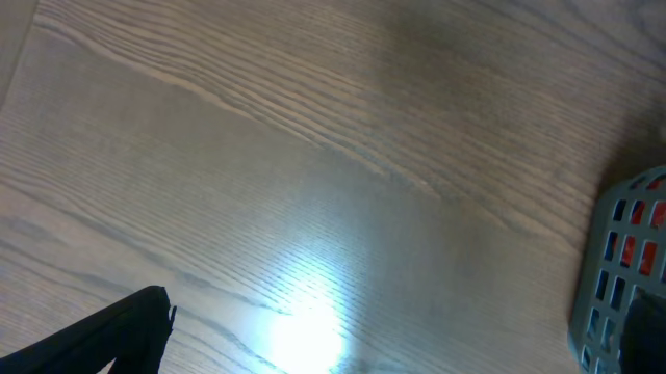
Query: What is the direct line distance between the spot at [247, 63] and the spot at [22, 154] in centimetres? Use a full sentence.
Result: The distance from the spot at [247, 63] to the spot at [22, 154] is 29.6cm.
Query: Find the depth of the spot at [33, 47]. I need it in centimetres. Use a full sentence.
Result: From where the picture was taken, the spot at [33, 47] is about 39.4cm away.
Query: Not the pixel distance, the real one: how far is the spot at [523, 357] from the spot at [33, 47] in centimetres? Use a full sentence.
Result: Going straight from the spot at [523, 357] to the spot at [33, 47] covers 65.6cm.
